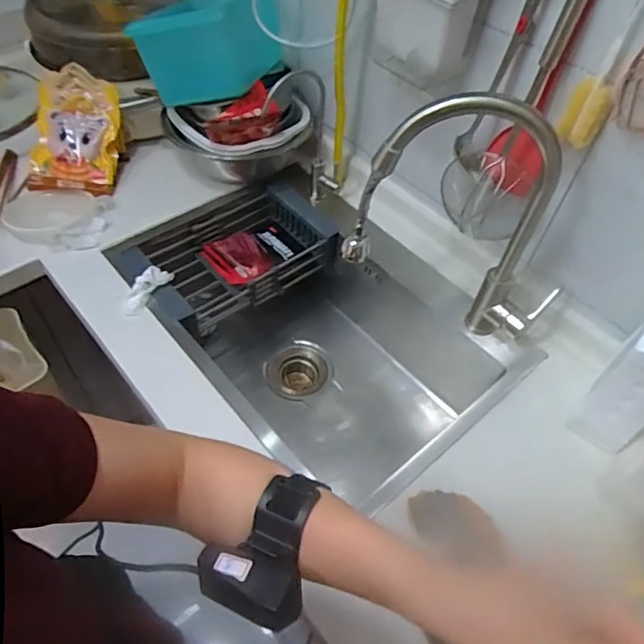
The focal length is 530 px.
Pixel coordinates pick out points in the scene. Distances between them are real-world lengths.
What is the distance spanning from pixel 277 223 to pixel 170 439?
776 mm

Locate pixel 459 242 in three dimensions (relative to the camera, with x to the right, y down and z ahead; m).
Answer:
(0.255, -0.148, 0.976)

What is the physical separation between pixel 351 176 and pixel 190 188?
31.8 cm

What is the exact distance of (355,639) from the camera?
1.934 ft

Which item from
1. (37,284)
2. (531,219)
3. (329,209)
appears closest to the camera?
(531,219)

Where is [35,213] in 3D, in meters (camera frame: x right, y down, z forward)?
(-0.522, -0.198, 0.960)

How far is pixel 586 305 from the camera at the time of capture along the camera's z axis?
0.817m

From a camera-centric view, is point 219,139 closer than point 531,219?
No

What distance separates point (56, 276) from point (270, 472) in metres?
0.676

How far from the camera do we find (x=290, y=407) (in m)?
1.011

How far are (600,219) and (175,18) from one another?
70.1 centimetres

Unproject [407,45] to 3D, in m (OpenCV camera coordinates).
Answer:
(0.122, -0.398, 0.757)

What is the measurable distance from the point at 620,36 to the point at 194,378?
0.705 meters

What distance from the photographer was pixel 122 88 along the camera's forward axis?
0.993 metres

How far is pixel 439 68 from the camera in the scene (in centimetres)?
77.4

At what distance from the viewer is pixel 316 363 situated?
1.041 metres

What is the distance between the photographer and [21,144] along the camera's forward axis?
999 millimetres

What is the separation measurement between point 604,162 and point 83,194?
0.863 metres

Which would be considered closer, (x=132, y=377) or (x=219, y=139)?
(x=132, y=377)

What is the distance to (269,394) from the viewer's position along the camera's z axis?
3.360 feet

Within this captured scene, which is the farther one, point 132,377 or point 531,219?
point 132,377

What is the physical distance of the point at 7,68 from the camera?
1.127 meters

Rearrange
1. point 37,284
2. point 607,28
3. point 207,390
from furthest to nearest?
point 37,284 → point 207,390 → point 607,28
